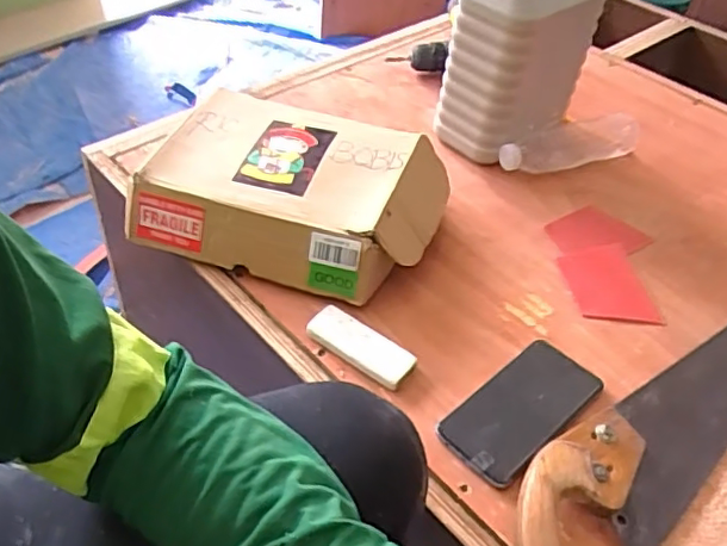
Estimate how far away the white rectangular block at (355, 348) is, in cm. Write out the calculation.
Endpoints: (314, 314), (407, 375)
Physical span ≈ 10.4 cm
Span in pixels = √((407 - 314)² + (375 - 314)²) = 111 px
Focal length ≈ 670 px
Distance = focal length · physical span / span in pixels = 670 · 10.4 / 111 = 62.8 cm
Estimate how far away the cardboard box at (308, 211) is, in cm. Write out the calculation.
Endpoints: (150, 157), (434, 237)
Physical span ≈ 33.0 cm
Span in pixels = √((434 - 150)² + (237 - 157)²) = 295 px
Distance = focal length · physical span / span in pixels = 670 · 33.0 / 295 = 74.9 cm
